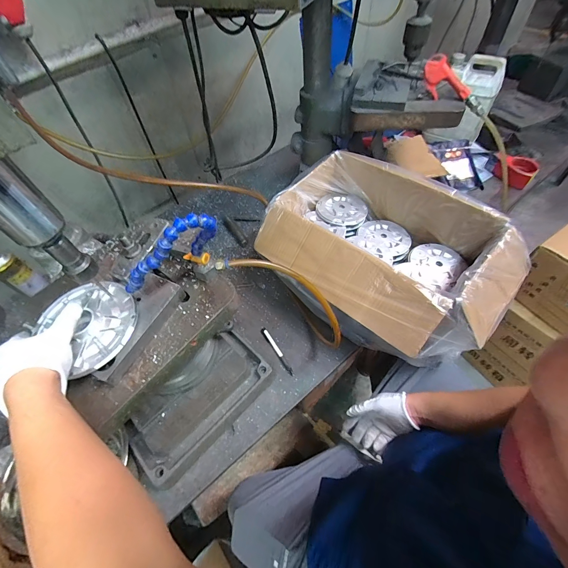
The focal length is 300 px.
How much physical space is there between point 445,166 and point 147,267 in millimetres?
968

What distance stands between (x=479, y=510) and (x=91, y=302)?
49.5 cm

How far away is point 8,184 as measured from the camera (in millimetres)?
262

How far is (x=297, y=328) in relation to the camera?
73.9cm

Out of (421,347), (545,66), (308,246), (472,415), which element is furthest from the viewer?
(545,66)

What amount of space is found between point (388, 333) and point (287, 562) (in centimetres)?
41.0

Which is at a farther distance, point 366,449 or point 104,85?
point 104,85

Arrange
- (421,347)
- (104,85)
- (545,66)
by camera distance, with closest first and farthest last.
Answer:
(421,347) → (104,85) → (545,66)

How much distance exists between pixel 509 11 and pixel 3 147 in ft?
5.248

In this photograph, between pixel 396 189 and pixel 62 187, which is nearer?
pixel 396 189

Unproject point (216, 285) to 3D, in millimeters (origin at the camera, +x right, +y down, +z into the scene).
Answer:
(-103, 3, 450)

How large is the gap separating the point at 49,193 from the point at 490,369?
175.9 centimetres

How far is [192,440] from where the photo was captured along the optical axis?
589 millimetres

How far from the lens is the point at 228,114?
1157 mm

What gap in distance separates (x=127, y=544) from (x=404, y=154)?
112.3cm

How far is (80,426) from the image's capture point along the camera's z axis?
285mm

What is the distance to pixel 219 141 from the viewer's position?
1234 mm

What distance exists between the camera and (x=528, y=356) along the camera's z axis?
100.5 centimetres

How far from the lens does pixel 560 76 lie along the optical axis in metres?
1.280

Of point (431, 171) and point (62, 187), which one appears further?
point (62, 187)

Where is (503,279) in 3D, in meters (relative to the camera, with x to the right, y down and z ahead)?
(0.435, -0.010, 0.587)

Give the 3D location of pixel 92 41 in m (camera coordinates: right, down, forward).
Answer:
(-0.487, -0.618, 0.753)

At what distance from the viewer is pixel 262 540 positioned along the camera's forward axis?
1.679 ft
